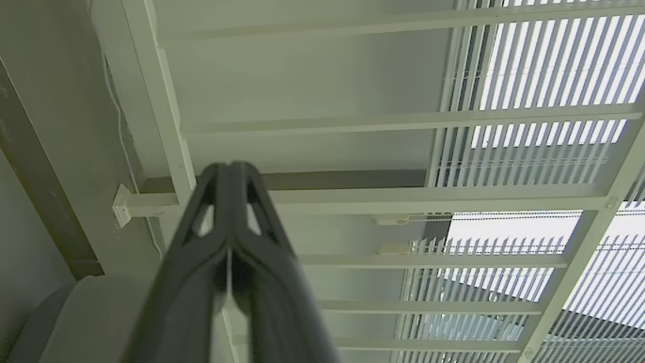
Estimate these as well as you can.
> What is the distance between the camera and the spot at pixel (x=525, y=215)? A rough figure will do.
115 centimeters
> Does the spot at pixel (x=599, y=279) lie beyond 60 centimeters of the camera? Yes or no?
yes
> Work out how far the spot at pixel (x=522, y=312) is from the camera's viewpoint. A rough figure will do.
132 centimeters
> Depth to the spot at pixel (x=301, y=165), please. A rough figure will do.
124 centimeters
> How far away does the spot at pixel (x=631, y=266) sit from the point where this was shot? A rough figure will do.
143 centimeters
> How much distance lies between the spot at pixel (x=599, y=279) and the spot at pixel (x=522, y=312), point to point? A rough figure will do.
30 centimeters
